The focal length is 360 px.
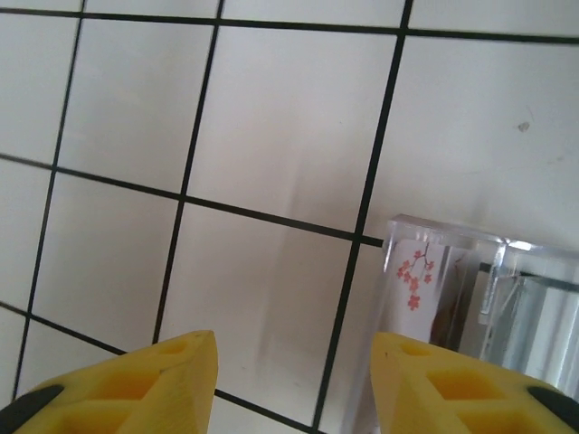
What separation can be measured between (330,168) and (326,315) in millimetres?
72

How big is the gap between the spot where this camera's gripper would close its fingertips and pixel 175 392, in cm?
3.7

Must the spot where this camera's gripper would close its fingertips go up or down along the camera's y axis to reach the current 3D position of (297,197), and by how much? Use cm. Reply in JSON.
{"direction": "up", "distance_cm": 4.5}

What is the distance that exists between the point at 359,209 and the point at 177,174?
4.10 inches

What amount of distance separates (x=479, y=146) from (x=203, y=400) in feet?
0.486

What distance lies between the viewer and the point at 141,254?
211mm

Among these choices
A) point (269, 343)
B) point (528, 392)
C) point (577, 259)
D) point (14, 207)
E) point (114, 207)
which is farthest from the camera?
point (14, 207)

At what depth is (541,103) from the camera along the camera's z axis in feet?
0.491

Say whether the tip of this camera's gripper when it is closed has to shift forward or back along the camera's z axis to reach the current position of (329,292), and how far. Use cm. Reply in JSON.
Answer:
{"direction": "forward", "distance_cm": 8.3}

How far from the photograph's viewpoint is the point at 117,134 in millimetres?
217

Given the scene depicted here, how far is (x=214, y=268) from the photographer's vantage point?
0.196 metres

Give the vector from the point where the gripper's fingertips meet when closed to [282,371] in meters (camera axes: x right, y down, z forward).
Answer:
(-0.004, 0.044, 0.089)

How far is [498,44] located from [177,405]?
0.595ft

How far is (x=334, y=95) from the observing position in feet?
0.580

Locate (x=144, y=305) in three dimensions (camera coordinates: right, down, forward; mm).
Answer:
(-84, 51, 210)

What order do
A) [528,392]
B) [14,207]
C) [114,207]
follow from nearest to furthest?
[528,392], [114,207], [14,207]

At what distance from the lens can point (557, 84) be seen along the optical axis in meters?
0.148

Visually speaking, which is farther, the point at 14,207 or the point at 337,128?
the point at 14,207

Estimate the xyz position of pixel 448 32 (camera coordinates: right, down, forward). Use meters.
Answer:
(0.073, -0.085, 0.161)

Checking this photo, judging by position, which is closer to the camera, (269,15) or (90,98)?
(269,15)

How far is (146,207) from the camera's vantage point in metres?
0.210

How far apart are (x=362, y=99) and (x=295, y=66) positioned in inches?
1.55

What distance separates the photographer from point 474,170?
157 mm

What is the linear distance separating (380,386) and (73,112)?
24.0cm

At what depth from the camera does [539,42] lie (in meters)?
0.150

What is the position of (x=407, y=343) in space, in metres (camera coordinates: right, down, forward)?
(0.028, 0.029, 0.082)

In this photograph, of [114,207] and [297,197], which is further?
[114,207]
